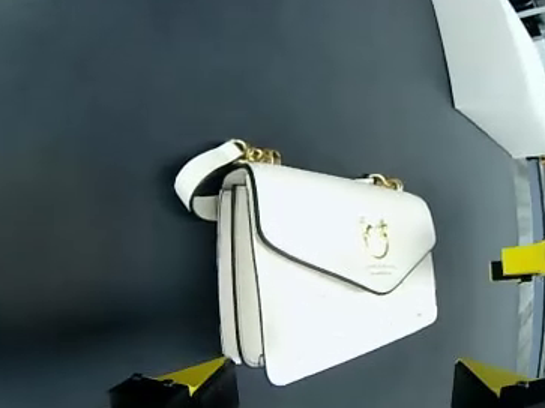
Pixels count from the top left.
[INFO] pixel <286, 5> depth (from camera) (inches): 11.9
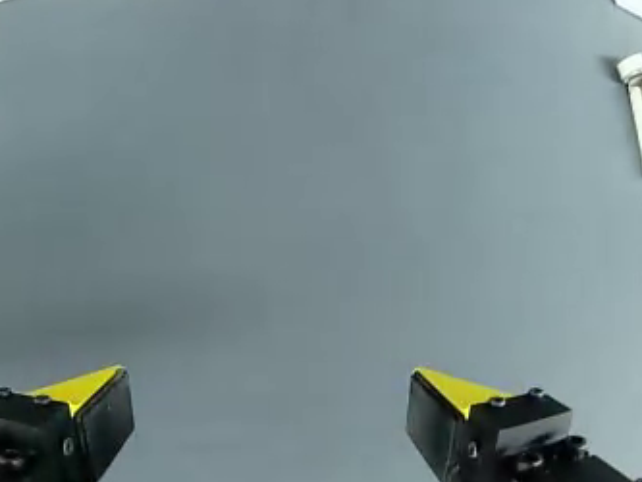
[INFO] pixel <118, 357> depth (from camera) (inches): 9.0
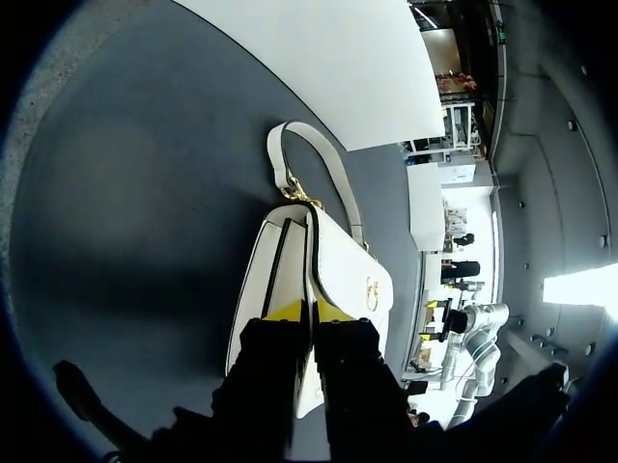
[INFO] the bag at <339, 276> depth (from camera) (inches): 5.3
